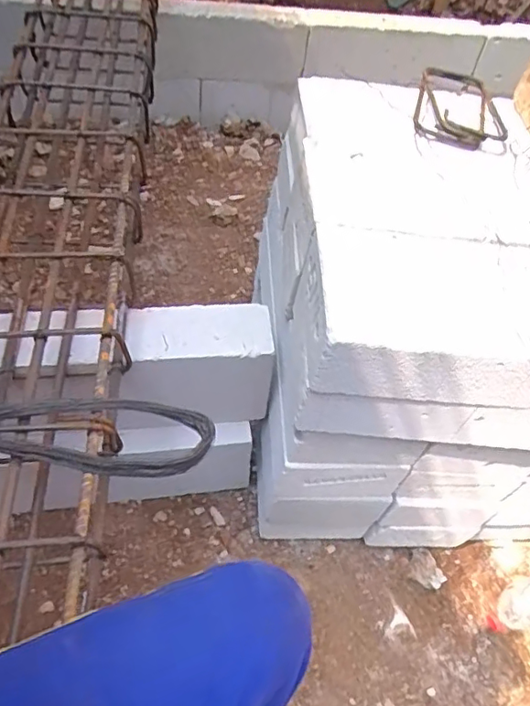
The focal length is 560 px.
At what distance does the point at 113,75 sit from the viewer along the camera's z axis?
3.455ft

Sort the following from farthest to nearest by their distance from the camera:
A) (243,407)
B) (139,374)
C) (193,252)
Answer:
(193,252)
(243,407)
(139,374)

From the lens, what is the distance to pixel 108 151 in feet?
3.136

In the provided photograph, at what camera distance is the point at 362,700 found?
37.01 inches

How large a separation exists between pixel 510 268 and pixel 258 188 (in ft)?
3.579

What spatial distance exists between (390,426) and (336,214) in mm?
279

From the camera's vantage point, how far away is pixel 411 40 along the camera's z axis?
1.524m

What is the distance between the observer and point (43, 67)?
3.323ft

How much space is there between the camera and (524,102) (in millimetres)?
877

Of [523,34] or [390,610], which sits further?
[523,34]

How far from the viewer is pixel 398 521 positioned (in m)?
0.990

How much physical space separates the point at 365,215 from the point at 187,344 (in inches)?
12.01

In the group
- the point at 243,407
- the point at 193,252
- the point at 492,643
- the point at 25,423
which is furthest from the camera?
the point at 193,252

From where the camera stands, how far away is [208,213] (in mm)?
1572

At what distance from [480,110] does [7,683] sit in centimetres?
94.9

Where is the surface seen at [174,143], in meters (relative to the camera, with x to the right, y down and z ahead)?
(-0.273, -0.637, 1.707)

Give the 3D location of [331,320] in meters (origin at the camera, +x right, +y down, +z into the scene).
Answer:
(0.072, -0.035, 0.603)

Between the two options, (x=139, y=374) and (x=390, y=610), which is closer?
(x=139, y=374)

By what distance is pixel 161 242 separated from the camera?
153.0cm

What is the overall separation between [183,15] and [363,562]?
125.8 centimetres

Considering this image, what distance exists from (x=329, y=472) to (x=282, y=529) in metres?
0.235

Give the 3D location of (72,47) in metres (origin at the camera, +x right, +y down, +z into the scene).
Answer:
(-0.342, -0.546, 1.006)

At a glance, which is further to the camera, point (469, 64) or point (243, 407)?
point (469, 64)
